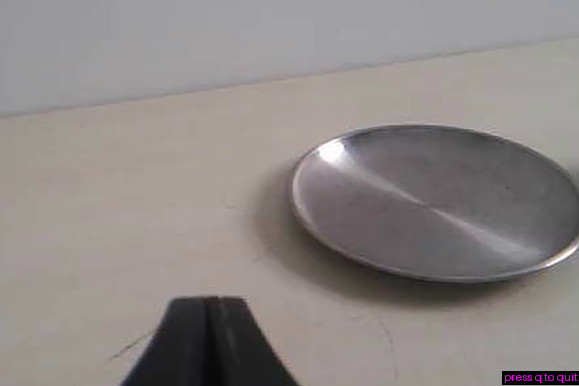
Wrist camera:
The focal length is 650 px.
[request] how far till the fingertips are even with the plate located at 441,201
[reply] About 338 mm, forward only.
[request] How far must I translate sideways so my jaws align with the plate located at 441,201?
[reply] 169 mm right.
